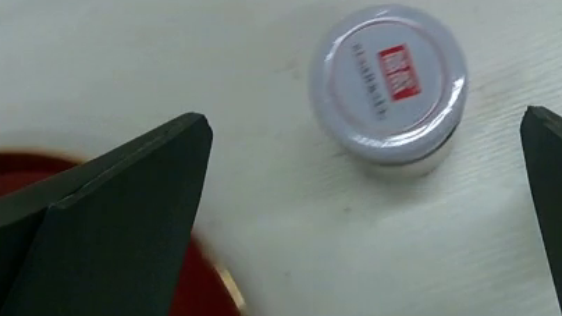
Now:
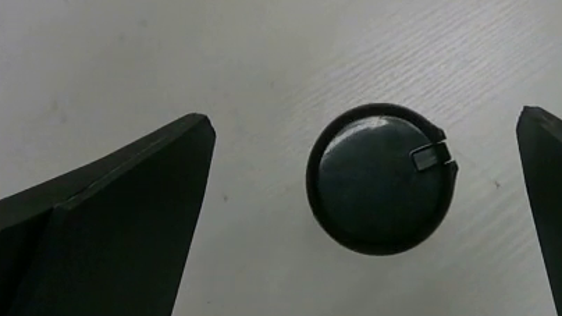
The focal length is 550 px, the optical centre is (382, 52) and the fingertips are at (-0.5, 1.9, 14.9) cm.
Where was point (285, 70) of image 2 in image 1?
[495, 78]
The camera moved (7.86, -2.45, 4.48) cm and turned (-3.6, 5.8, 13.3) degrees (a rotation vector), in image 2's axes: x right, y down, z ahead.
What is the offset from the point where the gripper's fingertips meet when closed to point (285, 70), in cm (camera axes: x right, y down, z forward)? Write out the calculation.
Same point in image 1: (495, 78)
Lens distortion: small
Without the rotation = (495, 78) rotated by (3.6, -5.8, -13.3) degrees = (437, 24)
Parallax in x = 437 - 285 = 152 px
Pixels from centre = 437 - 382 = 55 px
Depth = (focal length × move right - pixels from centre × move ahead) / parallax = (550 × 7.86 - 55 × 4.48) / 152 = (4323 - 246.4) / 152 = 4076.6 / 152 = 26.8 cm
Right of the camera = (x - centre x) × depth / focal length = (285 - 382) × 26.8 / 550 = -4.7 cm
Down from the camera = (y - centre y) × depth / focal length = (70 - 52) × 26.8 / 550 = 0.9 cm
From the fingertips = (right, down, depth) - fingertips = (-4.7, 0.9, 26.8) - (-0.5, 1.9, 14.9) = (-4.2, -1.0, 11.9) cm
If I closed now, would that point be between the fingertips? no
